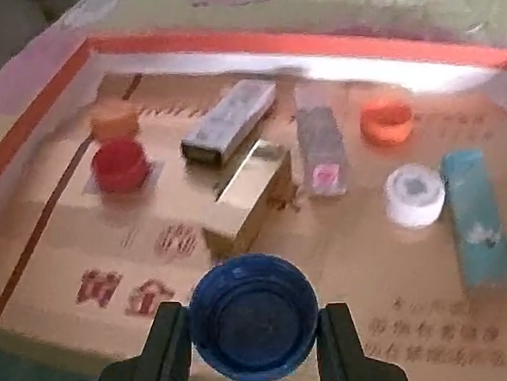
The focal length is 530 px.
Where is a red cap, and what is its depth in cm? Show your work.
Position in the image: (121, 163)
Opposite edges: (95, 175), (145, 156)
Size in pixels = √((145 − 95)² + (175 − 156)²) = 53 px
Actual size ≈ 2.9 cm
Distance = focal length × actual size / size in pixels = 530 × 2.9 / 53 = 29.0 cm
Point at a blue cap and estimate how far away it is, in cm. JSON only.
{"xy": [255, 311], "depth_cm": 12.1}
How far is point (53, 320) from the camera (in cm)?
22.6
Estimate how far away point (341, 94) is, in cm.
32.7
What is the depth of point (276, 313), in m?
0.120
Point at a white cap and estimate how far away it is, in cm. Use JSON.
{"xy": [412, 191], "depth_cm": 24.1}
